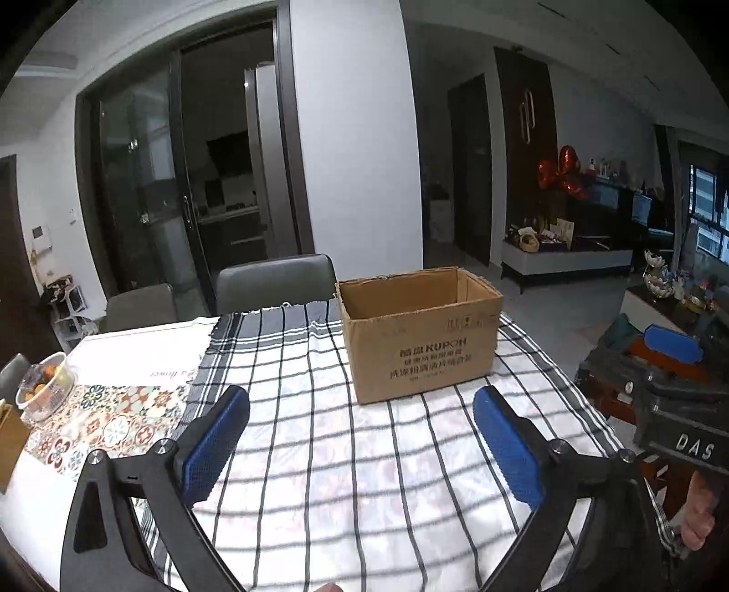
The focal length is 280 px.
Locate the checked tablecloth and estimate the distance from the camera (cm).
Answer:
(319, 456), 34.9 cm

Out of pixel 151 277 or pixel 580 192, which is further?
pixel 580 192

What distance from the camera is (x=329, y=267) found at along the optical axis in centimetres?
80.5

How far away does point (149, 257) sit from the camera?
4.719 ft

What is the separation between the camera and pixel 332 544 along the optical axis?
0.23 m

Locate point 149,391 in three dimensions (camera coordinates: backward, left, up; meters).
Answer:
(-0.472, 0.470, -0.181)

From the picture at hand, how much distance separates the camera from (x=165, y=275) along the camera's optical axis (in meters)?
1.52

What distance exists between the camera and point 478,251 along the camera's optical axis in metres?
2.99

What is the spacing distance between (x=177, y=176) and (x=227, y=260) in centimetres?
214.5

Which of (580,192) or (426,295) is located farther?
(580,192)

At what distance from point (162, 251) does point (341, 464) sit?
5.805ft

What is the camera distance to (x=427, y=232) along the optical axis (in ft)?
11.58

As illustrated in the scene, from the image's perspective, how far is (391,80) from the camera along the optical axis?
3.537 feet

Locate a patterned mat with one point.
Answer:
(114, 419)

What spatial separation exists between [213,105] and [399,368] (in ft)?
12.85

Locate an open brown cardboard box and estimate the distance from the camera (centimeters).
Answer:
(419,335), 37.8 centimeters

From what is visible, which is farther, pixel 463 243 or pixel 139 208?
pixel 463 243

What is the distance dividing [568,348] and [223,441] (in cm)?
204.7

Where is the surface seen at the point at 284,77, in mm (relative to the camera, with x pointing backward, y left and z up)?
(-1010, 386, 1175)

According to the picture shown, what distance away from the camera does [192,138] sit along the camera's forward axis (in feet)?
8.66
